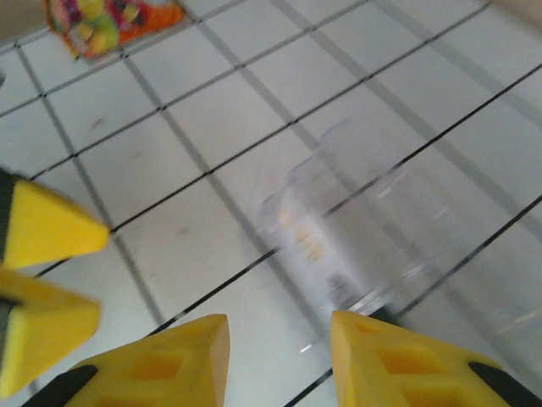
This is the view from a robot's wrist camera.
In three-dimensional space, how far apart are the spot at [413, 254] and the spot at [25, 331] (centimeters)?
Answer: 26.1
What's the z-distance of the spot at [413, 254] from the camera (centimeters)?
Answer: 27.8
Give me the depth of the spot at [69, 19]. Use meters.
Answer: 0.390
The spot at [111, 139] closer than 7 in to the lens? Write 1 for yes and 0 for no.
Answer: 0
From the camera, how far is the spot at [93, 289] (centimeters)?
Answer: 27.6
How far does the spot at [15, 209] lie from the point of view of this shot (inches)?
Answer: 7.9
